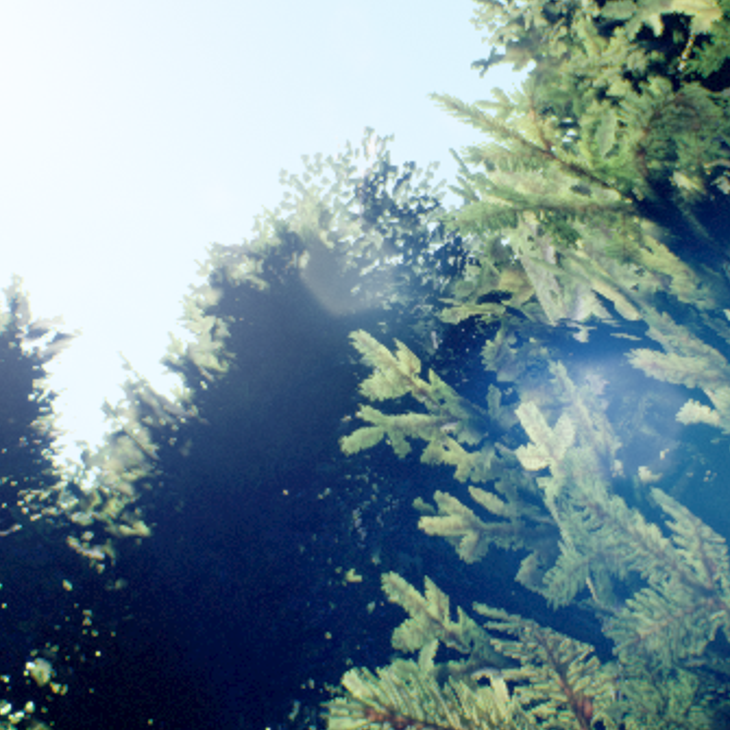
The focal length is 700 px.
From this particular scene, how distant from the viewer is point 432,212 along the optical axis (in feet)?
85.0

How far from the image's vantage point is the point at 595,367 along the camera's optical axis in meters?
4.96

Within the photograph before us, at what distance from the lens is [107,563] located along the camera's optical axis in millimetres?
11487

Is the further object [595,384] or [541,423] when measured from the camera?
[595,384]

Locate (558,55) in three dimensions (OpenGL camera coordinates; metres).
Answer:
(3.29, 5.24, -11.16)

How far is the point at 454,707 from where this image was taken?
6.60 ft

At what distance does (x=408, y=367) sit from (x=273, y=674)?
5883 millimetres

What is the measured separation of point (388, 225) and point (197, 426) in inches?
576

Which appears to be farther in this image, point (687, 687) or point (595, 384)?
point (595, 384)

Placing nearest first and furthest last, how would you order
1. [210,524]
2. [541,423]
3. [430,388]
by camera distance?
1. [541,423]
2. [430,388]
3. [210,524]

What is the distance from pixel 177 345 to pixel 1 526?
422 cm

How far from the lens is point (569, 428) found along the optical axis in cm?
462

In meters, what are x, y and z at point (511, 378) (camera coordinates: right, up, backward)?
(1.18, -0.09, -5.42)

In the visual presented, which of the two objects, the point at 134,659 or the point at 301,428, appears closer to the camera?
the point at 134,659

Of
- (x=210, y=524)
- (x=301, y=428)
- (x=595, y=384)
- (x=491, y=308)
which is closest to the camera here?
(x=491, y=308)

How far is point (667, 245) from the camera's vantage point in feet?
14.4

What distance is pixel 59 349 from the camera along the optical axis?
51.3ft

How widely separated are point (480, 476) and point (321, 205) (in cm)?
1195

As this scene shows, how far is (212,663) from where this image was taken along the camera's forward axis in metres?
10.8

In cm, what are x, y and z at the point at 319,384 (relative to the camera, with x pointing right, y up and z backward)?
(-74, -32, -1281)

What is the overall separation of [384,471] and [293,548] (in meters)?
9.24

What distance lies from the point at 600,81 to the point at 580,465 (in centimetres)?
563

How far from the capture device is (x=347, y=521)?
14149 mm
